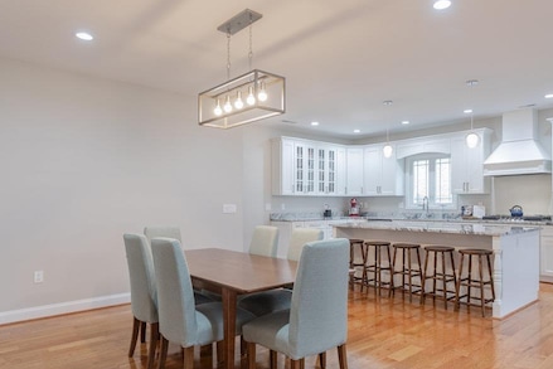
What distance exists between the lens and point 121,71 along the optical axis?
460 centimetres

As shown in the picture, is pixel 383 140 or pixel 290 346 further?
pixel 383 140

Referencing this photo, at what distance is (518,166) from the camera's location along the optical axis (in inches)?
229

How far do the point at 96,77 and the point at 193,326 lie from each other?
11.4 feet

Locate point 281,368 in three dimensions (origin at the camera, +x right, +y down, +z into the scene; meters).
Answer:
(0.04, 1.36, 2.91)

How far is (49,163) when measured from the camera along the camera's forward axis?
4525 millimetres

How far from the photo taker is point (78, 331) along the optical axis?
3.88 metres

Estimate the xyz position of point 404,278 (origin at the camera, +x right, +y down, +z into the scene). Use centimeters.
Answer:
(168, 123, 506)

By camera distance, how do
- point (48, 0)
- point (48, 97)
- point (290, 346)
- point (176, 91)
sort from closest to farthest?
point (290, 346), point (48, 0), point (48, 97), point (176, 91)

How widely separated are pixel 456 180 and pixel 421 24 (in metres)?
4.20

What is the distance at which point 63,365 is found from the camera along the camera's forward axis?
309 centimetres

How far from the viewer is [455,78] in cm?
456

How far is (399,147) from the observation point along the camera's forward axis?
762 cm

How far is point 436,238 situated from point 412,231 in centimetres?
39

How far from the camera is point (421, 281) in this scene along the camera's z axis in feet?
15.2

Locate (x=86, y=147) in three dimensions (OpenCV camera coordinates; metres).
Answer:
(-2.10, -0.40, 4.75)

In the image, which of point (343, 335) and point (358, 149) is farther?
point (358, 149)

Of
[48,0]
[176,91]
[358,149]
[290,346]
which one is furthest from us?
[358,149]

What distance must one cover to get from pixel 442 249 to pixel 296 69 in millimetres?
2570

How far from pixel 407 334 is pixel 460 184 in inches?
157

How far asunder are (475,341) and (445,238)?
1.57m

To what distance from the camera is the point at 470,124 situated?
677cm

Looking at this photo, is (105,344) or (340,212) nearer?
(105,344)
